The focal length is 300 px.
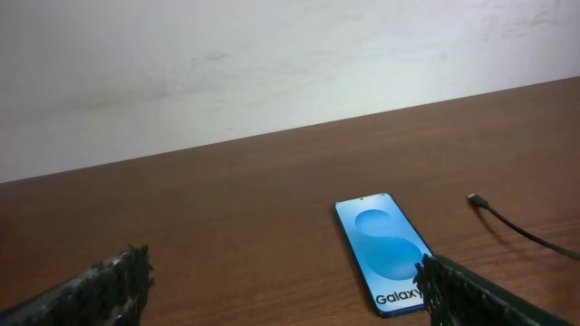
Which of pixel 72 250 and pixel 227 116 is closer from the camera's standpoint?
pixel 72 250

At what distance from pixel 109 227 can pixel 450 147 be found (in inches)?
21.16

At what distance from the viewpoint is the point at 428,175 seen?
1.374 feet

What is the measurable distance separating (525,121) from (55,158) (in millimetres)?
906

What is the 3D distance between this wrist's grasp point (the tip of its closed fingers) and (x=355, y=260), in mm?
231

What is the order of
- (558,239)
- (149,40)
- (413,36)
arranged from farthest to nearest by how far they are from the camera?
(413,36), (149,40), (558,239)

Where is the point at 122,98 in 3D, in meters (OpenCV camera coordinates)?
(-0.323, -0.126, 0.562)

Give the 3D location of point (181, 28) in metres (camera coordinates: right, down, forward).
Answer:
(-0.194, -0.241, 0.520)

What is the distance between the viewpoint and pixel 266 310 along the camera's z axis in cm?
27.2

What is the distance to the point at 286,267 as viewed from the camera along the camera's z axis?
312mm

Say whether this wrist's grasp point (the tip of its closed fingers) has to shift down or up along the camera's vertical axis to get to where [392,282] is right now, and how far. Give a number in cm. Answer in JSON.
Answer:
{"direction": "down", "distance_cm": 7.7}

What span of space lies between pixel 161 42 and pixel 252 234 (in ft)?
1.290

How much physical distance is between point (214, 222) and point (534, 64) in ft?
2.446

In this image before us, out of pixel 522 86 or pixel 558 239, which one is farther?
pixel 522 86

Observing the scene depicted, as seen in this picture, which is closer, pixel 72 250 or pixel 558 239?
pixel 558 239

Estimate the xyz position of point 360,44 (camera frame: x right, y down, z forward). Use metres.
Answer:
(0.136, -0.232, 0.572)

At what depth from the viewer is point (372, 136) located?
552mm

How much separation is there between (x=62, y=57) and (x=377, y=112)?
2.011 ft

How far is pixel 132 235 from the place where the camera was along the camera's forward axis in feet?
1.295

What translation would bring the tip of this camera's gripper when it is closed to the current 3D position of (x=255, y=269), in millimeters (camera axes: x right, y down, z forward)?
(-37, 80, 221)

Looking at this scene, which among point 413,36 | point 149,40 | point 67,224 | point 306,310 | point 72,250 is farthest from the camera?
point 413,36

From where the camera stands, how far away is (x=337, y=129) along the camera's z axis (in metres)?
0.597

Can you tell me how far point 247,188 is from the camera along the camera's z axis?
17.99 inches

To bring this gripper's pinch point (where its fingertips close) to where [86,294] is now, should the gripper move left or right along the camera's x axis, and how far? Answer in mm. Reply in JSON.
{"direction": "left", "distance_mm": 48}

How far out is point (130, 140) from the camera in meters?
0.603

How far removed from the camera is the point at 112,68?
536 millimetres

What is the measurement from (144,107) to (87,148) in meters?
0.154
